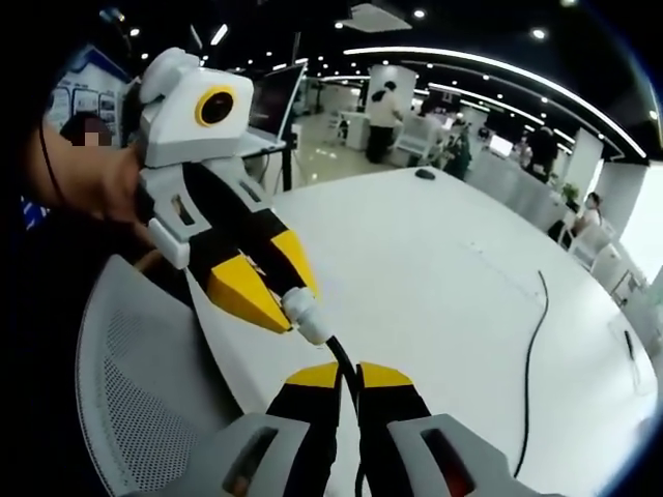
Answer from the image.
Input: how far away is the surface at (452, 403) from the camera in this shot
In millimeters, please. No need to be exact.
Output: 222
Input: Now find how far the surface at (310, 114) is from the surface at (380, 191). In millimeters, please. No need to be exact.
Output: 5217
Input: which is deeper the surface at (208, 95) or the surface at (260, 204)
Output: surface at (260, 204)
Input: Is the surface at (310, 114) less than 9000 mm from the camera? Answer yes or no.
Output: yes
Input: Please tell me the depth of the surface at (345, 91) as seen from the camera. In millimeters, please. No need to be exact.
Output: 4286
